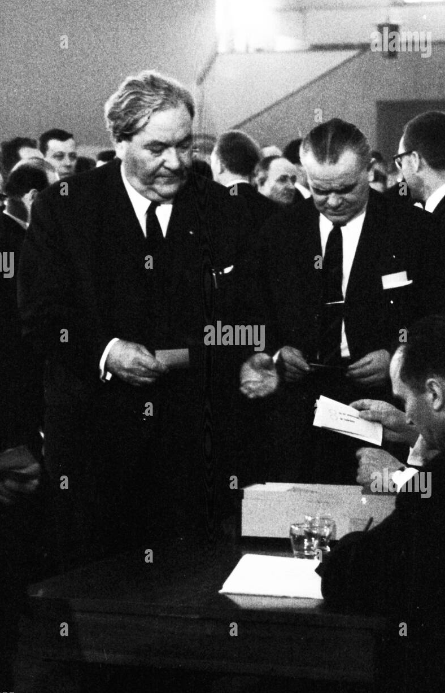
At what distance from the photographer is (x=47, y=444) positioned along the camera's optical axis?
8.57 ft

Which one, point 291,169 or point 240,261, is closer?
point 240,261

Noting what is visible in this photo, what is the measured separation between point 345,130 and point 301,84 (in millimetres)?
5340

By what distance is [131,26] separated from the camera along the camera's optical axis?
10.1 feet

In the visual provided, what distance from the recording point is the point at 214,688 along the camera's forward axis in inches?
93.2

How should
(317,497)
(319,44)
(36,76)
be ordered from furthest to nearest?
(319,44)
(36,76)
(317,497)

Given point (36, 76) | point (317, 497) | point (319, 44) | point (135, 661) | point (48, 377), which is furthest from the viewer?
point (319, 44)

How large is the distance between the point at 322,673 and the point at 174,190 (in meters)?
1.48

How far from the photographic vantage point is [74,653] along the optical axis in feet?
4.97

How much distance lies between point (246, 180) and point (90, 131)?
0.64 meters

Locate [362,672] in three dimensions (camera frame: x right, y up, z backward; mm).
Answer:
(214, -500, -1422)

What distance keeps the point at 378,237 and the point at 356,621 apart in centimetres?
148

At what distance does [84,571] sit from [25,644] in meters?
0.21

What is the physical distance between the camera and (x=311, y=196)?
9.03 feet

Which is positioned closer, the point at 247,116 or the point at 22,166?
the point at 22,166

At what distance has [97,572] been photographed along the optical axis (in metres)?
1.74

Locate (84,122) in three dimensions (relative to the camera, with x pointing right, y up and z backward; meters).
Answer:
(-0.54, 0.88, -3.68)

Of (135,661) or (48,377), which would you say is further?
(48,377)

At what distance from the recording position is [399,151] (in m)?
3.14

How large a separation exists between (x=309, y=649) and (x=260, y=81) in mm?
5889

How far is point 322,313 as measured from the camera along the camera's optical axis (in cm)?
270

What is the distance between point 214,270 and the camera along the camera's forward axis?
2.64 metres

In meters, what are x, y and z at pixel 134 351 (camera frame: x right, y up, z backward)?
(-0.22, -0.01, -2.37)
